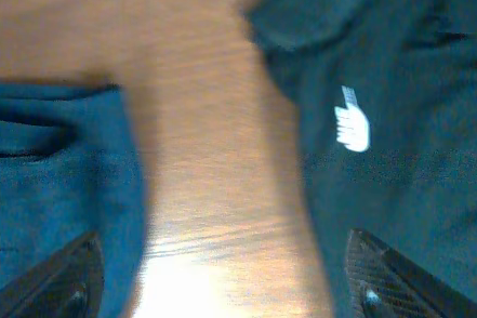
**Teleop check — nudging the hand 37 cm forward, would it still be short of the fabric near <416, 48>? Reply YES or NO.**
NO

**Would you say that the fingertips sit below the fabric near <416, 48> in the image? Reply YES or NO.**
YES.

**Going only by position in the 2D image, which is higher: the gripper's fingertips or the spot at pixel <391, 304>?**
The gripper's fingertips are higher in the 2D image.

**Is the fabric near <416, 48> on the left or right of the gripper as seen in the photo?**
Looks like right.

